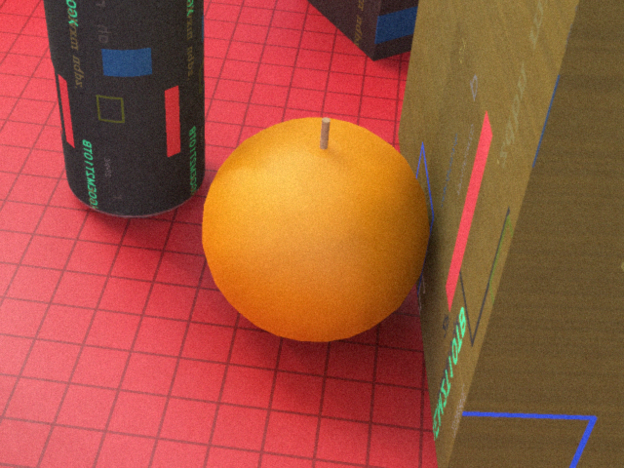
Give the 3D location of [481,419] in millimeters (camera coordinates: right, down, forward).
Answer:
(46, 51, 269)

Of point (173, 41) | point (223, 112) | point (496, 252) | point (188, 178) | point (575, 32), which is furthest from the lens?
point (223, 112)

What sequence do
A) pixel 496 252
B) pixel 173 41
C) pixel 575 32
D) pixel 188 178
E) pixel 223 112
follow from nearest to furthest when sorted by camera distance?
pixel 575 32, pixel 496 252, pixel 173 41, pixel 188 178, pixel 223 112

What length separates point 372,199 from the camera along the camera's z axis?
11.54 inches

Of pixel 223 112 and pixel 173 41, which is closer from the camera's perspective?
pixel 173 41

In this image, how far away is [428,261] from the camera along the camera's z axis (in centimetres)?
33.1

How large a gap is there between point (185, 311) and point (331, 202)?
0.079 m

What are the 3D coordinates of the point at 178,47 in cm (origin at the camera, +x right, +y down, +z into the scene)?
(-4.4, -6.2, 32.6)

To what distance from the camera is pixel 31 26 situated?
1.518 feet

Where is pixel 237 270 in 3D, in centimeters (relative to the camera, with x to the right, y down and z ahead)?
(-2.3, 1.1, 29.9)

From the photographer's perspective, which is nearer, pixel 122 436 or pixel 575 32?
pixel 575 32

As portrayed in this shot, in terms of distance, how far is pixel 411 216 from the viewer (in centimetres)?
30.2

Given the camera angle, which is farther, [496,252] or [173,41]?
[173,41]

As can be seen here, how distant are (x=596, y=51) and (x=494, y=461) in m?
0.137

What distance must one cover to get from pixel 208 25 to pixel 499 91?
0.260m

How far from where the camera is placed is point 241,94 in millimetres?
435

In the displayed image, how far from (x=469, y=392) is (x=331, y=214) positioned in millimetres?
66

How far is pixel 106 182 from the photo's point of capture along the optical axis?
1.166ft

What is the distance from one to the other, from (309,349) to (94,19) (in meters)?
0.127

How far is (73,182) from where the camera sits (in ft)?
1.206

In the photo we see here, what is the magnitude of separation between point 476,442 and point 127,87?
0.159m

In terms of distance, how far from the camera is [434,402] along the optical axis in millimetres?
309

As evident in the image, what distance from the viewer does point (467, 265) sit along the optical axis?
26.9 cm
